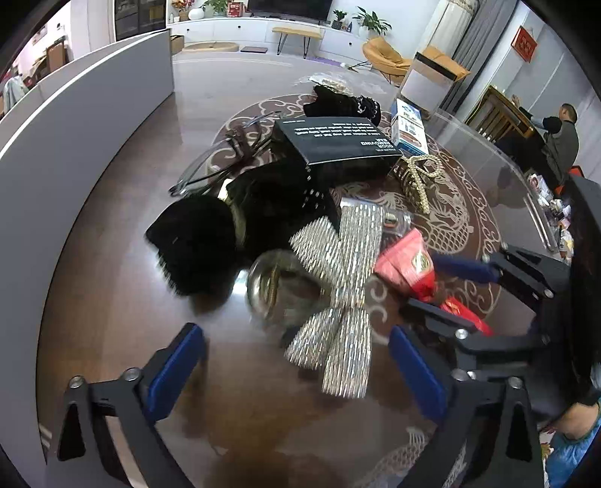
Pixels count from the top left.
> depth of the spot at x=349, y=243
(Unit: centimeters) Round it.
10
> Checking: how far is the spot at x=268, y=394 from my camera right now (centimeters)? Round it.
12
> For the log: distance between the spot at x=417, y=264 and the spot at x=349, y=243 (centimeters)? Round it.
7
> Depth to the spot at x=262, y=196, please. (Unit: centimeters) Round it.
11
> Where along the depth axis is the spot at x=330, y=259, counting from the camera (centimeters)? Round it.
10
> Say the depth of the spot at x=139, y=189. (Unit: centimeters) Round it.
16
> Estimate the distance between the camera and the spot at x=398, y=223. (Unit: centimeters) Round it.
16
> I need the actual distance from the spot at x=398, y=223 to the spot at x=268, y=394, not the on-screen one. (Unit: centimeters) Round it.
15
